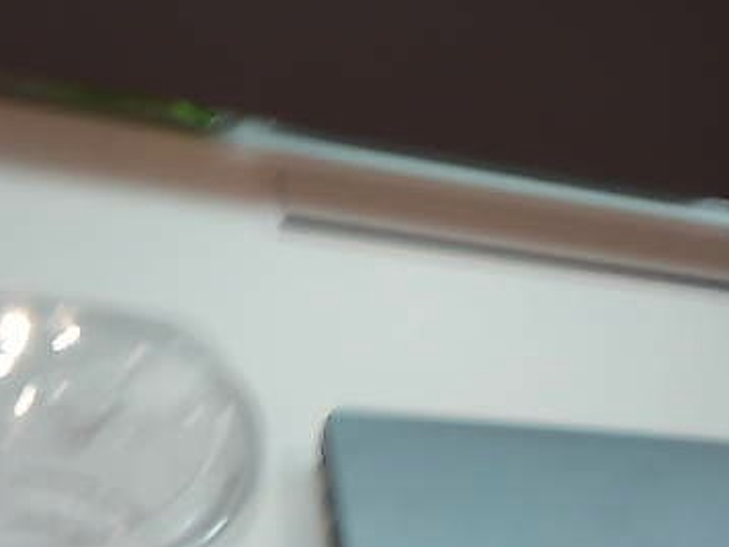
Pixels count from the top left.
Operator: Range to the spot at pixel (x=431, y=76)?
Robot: roughly 653 mm
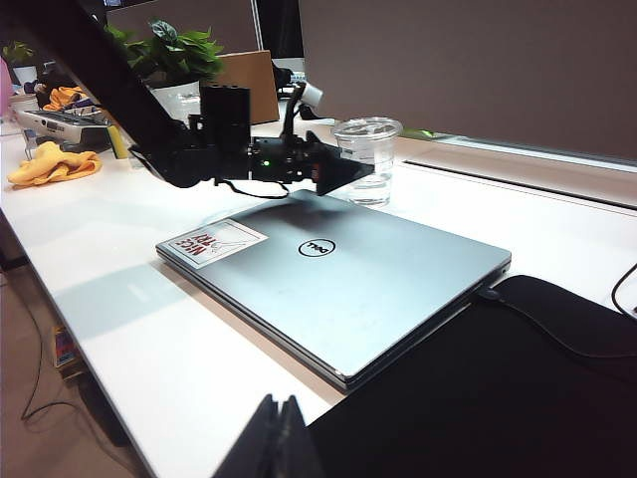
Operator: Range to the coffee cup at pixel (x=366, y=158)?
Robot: roughly 578 mm
